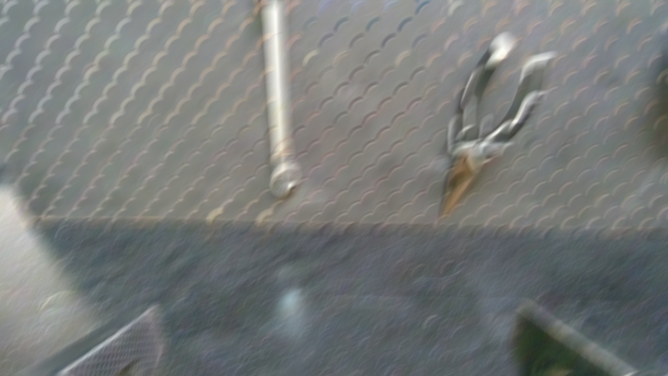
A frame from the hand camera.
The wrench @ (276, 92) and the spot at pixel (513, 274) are 26.4 cm apart.
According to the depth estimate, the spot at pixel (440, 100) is 32.4 cm from the camera.
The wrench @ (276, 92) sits 31.5 cm from the camera.
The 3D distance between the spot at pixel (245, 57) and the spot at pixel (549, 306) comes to 32.5 cm.
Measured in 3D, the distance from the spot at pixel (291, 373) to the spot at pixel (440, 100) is 25.1 cm.
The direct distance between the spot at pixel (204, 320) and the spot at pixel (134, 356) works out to 21.0 cm.
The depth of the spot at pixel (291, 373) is 24.3 cm.
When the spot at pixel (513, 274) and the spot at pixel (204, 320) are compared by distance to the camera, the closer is the spot at pixel (204, 320).
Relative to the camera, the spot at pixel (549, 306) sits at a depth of 29.2 cm.
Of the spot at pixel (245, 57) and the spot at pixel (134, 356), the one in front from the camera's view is the spot at pixel (134, 356).
